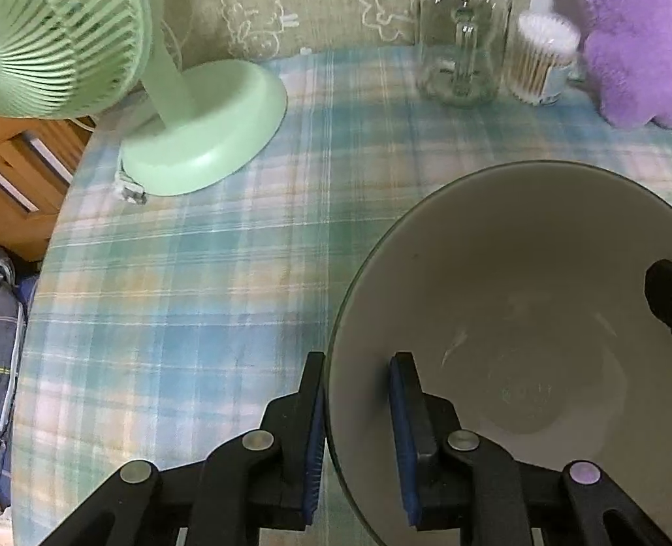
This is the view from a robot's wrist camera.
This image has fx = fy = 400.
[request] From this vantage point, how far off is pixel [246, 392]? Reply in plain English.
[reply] That's 24.2 centimeters.
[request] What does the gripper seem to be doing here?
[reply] Gripping a bowl by its rim
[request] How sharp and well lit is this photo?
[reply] Fairly clear, with soft, even light
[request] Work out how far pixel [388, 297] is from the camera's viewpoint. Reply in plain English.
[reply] Depth: 11.8 centimeters.
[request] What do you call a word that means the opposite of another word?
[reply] An antonym
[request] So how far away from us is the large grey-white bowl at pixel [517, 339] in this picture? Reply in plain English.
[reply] That's 14.2 centimeters.
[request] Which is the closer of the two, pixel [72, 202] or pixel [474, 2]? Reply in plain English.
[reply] Pixel [474, 2] is closer to the camera.
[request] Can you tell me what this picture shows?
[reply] A black two-fingered gripper is at the rim of a large greyish bowl on a plaid-covered table, with a pale green fan, a container of cotton swabs and a fuzzy purple object near the back.
